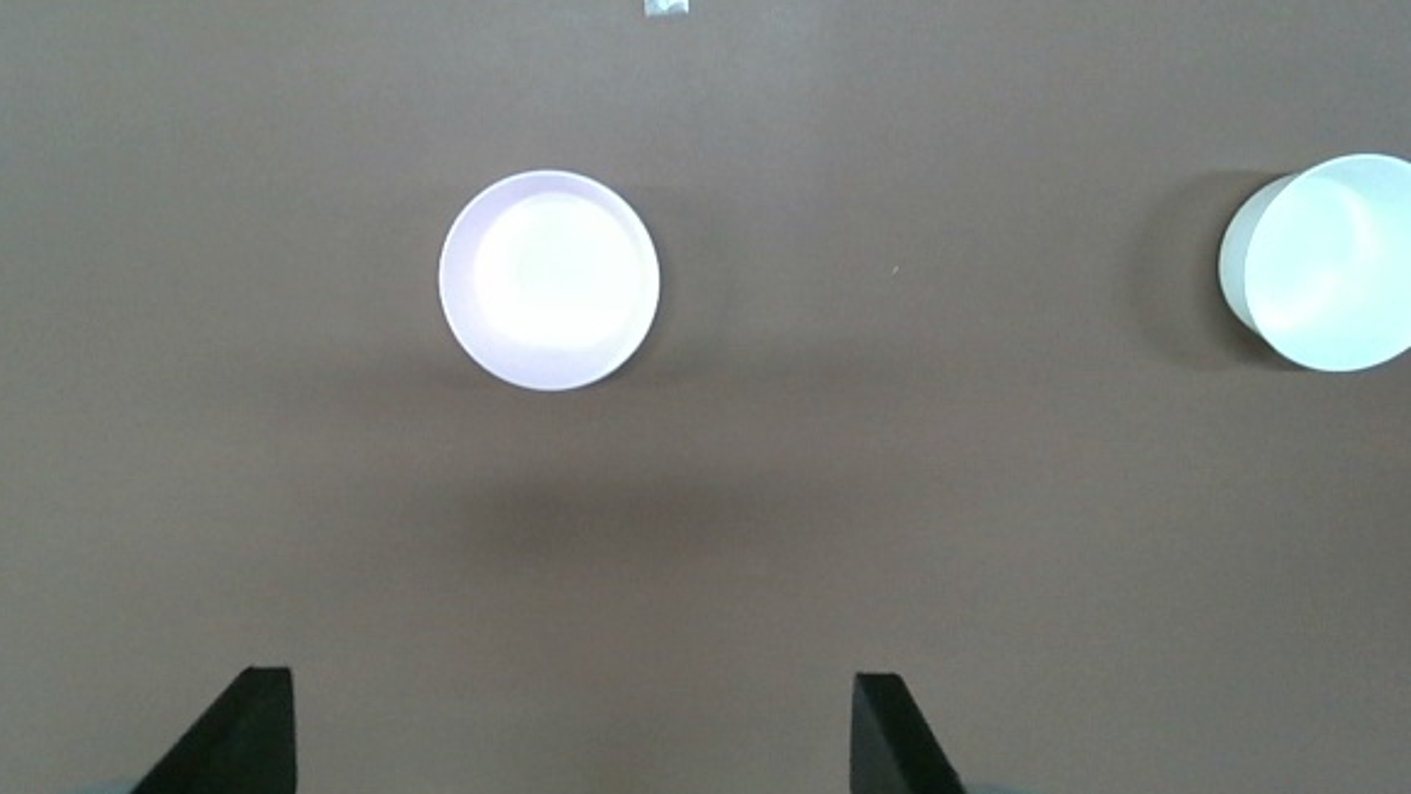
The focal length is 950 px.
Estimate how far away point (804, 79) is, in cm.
53.4
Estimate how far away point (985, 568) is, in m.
0.600
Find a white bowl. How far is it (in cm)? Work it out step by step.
Position in the image: (550, 284)
Opposite edges: (440, 280), (657, 280)
Span in the image = 657 - 440 = 217 px
Actual span ~ 12.5 cm
Depth = focal length * actual span / span in the image = 950 * 12.5 / 217 = 54.7 cm
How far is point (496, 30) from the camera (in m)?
0.526
